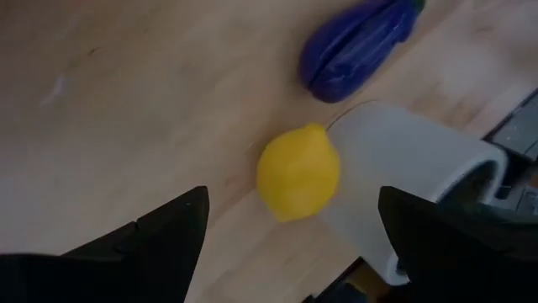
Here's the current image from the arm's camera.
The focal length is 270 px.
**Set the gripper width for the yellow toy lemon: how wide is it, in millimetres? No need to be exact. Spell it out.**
Forty-seven millimetres

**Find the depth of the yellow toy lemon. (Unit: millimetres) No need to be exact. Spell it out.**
One hundred thirty-five millimetres

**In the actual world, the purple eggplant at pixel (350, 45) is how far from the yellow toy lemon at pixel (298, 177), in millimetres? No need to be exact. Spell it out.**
Sixty-four millimetres

